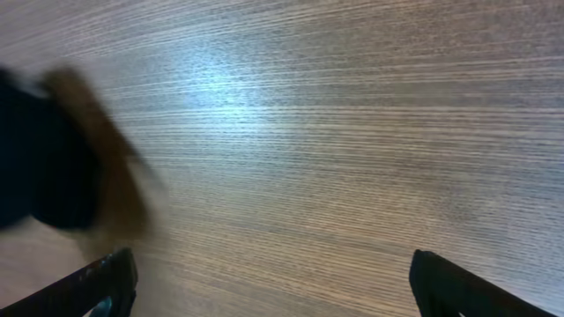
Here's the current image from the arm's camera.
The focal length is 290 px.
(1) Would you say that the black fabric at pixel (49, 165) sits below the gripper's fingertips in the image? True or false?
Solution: false
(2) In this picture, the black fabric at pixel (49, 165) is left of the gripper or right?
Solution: left
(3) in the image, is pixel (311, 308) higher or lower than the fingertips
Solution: lower
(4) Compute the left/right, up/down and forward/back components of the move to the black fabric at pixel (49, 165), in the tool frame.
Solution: 24.0 centimetres left, 5.9 centimetres down and 19.1 centimetres forward
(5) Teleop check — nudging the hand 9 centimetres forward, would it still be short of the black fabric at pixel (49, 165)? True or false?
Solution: true
